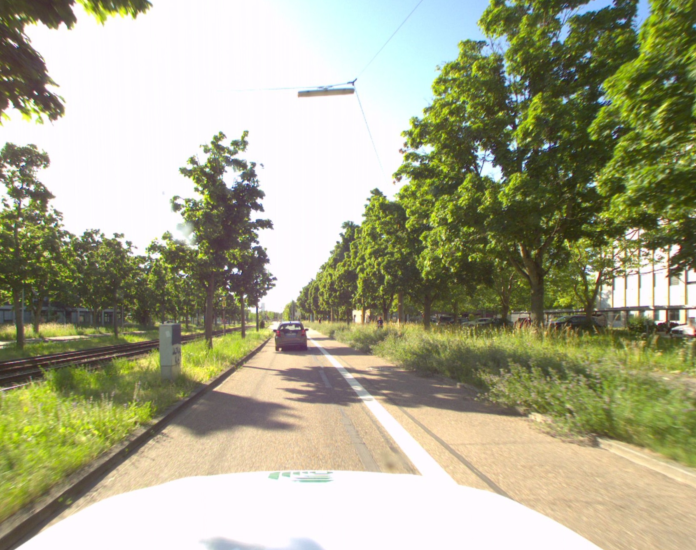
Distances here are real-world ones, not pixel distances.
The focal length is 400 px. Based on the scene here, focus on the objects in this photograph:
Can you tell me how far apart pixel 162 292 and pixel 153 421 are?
40.4m

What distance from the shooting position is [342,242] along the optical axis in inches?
2042

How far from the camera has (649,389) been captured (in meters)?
5.56

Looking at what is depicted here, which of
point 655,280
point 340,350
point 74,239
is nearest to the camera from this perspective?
point 340,350

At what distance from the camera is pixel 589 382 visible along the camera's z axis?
6.42 metres

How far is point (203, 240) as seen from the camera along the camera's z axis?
14.8m

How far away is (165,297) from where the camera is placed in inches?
1636

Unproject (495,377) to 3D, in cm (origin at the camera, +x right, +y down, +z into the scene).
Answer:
(240, 170, 688)

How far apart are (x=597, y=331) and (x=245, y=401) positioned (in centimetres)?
2969

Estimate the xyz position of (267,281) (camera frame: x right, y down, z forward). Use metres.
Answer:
(-8.22, 0.65, 39.28)

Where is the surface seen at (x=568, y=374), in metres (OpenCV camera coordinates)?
(3.02, 1.39, 5.92)

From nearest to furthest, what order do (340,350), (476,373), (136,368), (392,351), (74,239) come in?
(476,373), (136,368), (392,351), (340,350), (74,239)

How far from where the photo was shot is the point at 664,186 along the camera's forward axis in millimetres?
8342

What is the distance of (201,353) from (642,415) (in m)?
12.4

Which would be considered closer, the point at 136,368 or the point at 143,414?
the point at 143,414

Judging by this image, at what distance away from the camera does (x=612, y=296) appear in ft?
210

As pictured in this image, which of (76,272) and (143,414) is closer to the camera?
(143,414)

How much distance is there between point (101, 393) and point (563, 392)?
780 centimetres

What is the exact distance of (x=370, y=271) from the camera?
28.7 m

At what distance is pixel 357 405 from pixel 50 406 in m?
5.29

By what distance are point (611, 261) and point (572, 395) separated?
28.9 m

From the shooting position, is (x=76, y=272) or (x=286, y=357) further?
(x=76, y=272)

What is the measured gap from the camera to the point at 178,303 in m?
50.6
